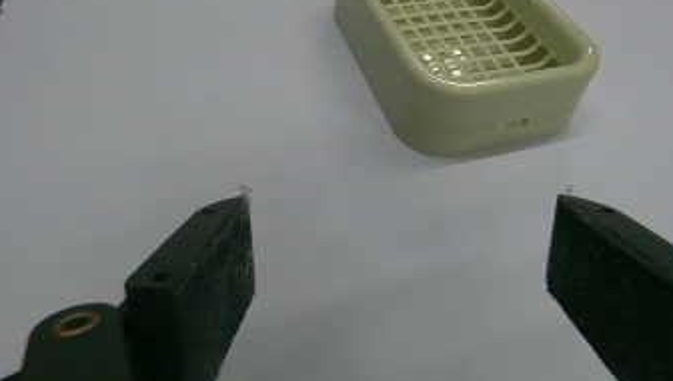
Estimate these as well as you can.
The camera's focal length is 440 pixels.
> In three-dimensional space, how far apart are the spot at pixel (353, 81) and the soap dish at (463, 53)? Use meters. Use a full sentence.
The vector from the spot at pixel (353, 81) to the soap dish at (463, 53) has a length of 0.052 meters.
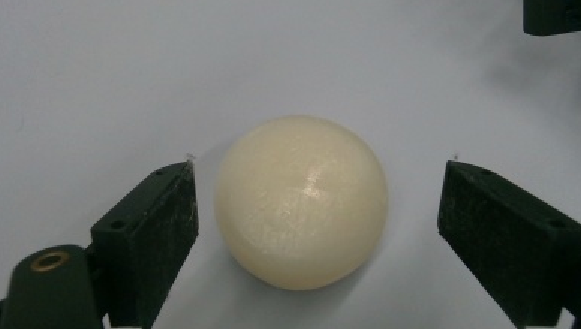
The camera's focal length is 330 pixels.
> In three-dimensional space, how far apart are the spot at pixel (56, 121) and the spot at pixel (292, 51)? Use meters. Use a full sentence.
The vector from the spot at pixel (56, 121) to the spot at pixel (292, 51) has a length of 0.135 meters.
